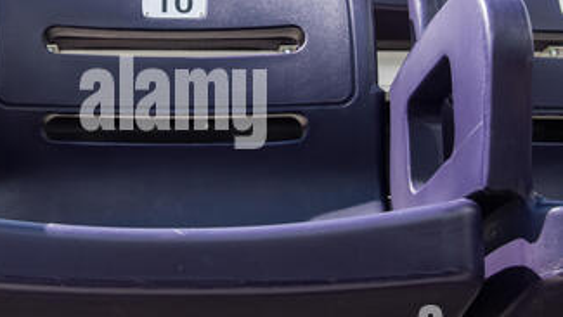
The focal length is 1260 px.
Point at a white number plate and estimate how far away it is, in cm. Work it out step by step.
Position in the image: (174, 2)
Endpoints: (141, 2), (207, 2)
Size in the image = 207 - 141 = 66 px
Actual size: about 6.4 cm
Depth = focal length * actual size / size in the image = 1260 * 6.4 / 66 = 122.2 cm
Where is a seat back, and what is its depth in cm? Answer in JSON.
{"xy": [165, 47], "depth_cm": 123.4}
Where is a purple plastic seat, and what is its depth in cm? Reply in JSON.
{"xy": [160, 184], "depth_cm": 117.7}
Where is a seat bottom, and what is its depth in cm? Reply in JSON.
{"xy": [172, 269], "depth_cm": 87.5}
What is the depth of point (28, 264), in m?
0.88
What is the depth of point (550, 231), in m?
0.92
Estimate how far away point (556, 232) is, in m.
0.92
